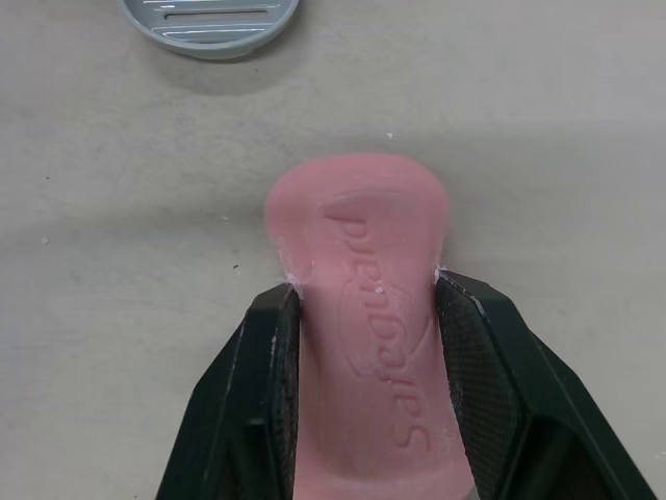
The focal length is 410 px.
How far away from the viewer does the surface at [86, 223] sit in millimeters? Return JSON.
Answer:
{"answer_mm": 111}
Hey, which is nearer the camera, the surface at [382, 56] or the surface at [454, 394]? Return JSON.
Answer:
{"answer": "surface at [454, 394]"}
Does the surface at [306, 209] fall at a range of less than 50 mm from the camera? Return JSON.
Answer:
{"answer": false}
